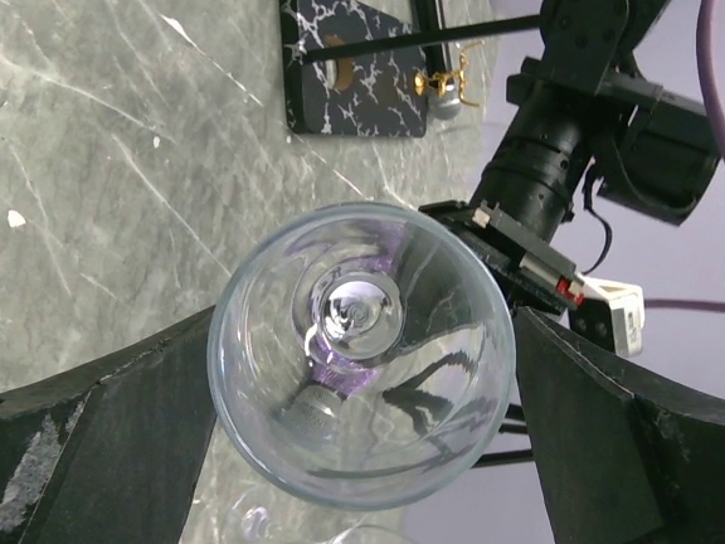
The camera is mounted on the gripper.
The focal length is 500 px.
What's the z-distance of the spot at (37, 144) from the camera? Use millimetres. Depth: 298 mm.
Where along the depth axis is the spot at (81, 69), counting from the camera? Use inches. About 12.4 in from the camera.
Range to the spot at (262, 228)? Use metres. About 0.457 m from the camera.
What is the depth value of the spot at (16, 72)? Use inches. Estimated at 11.3 in.
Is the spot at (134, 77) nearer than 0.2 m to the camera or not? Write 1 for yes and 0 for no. 0
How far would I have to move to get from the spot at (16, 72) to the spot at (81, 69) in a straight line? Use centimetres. 3.7 cm
